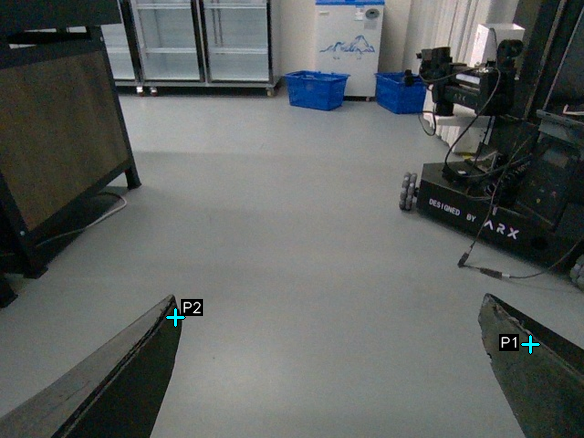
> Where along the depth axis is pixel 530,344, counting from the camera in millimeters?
80 millimetres
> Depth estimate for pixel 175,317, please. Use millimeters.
97 millimetres
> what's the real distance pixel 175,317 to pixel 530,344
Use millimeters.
86 millimetres
